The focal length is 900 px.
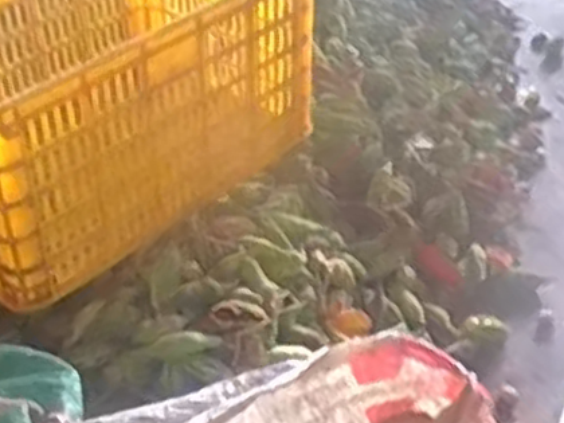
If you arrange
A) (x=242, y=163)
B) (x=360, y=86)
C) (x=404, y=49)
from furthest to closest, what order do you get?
(x=404, y=49), (x=360, y=86), (x=242, y=163)

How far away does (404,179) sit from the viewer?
165.8 cm

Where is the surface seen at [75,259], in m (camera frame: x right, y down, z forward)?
(-0.290, 0.069, 1.249)

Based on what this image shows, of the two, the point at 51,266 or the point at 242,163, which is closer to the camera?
the point at 51,266

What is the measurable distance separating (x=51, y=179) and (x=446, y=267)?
74.1cm

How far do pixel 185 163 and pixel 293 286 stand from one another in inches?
9.33

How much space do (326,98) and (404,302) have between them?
0.611 metres

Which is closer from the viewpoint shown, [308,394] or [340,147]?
[308,394]

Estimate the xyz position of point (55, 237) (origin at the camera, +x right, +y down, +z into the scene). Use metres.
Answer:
(-0.302, 0.035, 1.180)

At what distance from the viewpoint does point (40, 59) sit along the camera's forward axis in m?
1.564

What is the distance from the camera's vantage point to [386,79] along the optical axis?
2.050 meters

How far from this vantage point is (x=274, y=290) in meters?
1.262

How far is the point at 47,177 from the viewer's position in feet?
3.678

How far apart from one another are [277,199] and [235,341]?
14.23 inches

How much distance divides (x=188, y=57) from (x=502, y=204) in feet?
2.689

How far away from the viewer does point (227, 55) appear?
1.290 metres

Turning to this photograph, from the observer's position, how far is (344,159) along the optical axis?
1713mm

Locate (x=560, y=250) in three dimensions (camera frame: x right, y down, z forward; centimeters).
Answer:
(48.9, 6.6, 170.1)

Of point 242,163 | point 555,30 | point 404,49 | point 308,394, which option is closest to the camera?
point 308,394

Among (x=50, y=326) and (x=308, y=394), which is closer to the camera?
(x=308, y=394)

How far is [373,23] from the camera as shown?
228.8 centimetres

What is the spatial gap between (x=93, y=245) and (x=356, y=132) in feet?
2.261

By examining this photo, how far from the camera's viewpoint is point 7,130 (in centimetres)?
103.3
